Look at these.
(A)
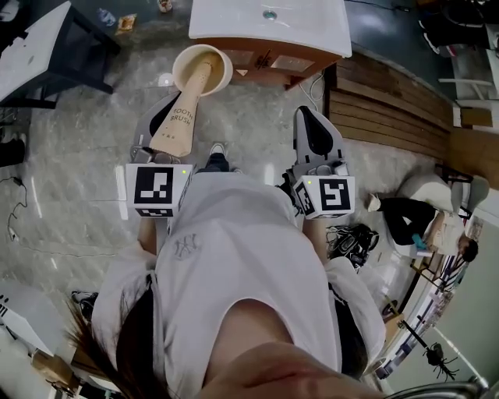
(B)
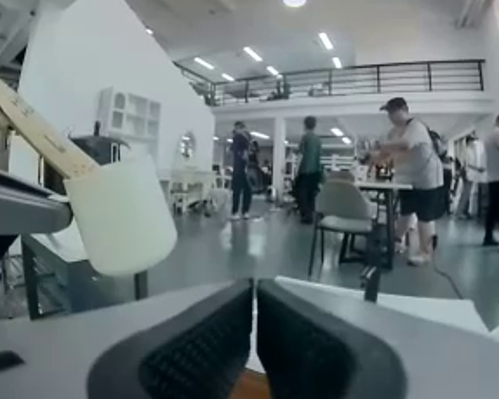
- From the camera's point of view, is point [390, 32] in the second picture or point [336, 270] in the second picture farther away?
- point [390, 32] in the second picture
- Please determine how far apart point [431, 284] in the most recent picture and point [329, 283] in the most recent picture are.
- 83cm
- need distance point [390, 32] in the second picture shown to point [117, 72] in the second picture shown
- 673cm
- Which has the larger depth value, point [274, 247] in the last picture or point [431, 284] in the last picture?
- point [274, 247] in the last picture
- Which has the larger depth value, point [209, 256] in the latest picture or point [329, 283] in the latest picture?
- point [209, 256] in the latest picture
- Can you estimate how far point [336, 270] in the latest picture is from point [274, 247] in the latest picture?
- 84cm
